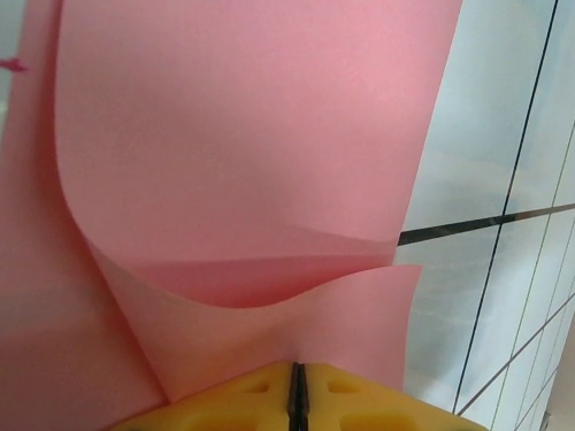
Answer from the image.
Could you check which is nearer to the camera, the point at (x=153, y=384) or the point at (x=337, y=286)?
The point at (x=153, y=384).

Give me the direct distance from the point at (x=153, y=384) to the point at (x=439, y=40). Measure in meters. No need to be exact.
~0.10m.

Estimate the camera's range to the point at (x=522, y=356). Measure in meters. No need to be exact.
~0.32m.

Please tell me whether the point at (x=176, y=98) or the point at (x=372, y=78) is farther from the camera.
The point at (x=372, y=78).

Work out how far the point at (x=367, y=298) is from the camera's viewpoint. Measure in meters. No need to be exact.
~0.11m.

Give the depth of the point at (x=439, y=40) relative to the camera. Measure in meters. No need to be exact.
~0.11m.

